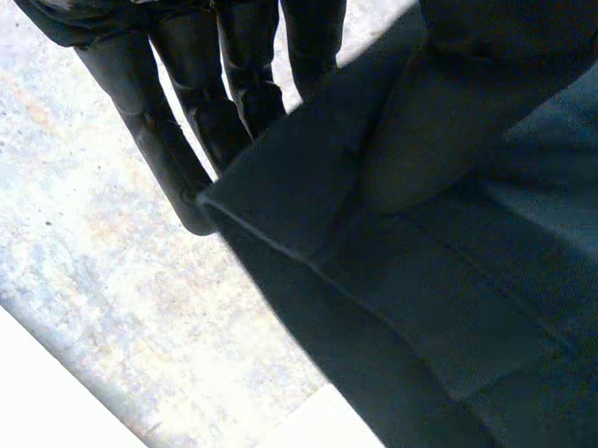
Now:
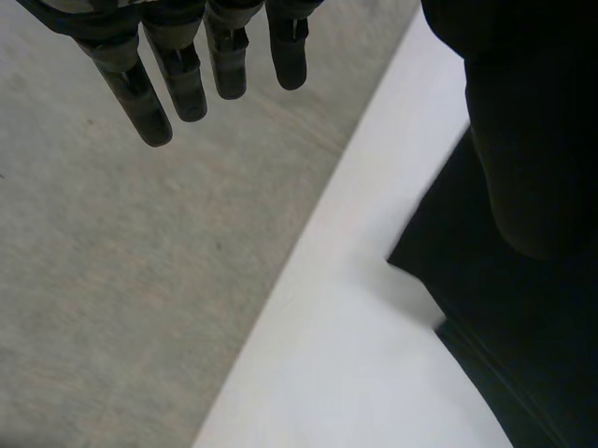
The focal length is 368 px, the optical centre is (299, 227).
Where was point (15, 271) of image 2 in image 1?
[173, 260]
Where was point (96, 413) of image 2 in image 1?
[177, 401]
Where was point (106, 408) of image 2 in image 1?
[186, 399]
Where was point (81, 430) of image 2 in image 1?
[160, 410]
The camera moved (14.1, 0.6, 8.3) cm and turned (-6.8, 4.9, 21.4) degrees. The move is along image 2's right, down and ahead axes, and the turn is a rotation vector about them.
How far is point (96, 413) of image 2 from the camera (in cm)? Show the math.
Same point in image 1: (177, 401)
Lens distortion: small
With the camera's turn undone = (177, 401) rotated by (6.8, -4.9, -21.4) degrees = (212, 391)
Disparity in x = 212 - 96 = 116 px
Pixels from centre = 212 - 299 = -87 px
Depth = (focal length * move right - pixels from centre * move ahead) / disparity = (368 * 14.1 - (-87) * 8.3) / 116 = (5188.8 - (-722.1)) / 116 = 5910.9 / 116 = 51.0 cm
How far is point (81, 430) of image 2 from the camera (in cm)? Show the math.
Same point in image 1: (160, 410)
Lens distortion: small
With the camera's turn undone = (160, 410) rotated by (6.8, -4.9, -21.4) degrees = (200, 405)
Disparity in x = 200 - 81 = 119 px
Pixels from centre = 200 - 299 = -99 px
Depth = (focal length * move right - pixels from centre * move ahead) / disparity = (368 * 14.1 - (-99) * 8.3) / 119 = (5188.8 - (-821.7)) / 119 = 6010.5 / 119 = 50.5 cm
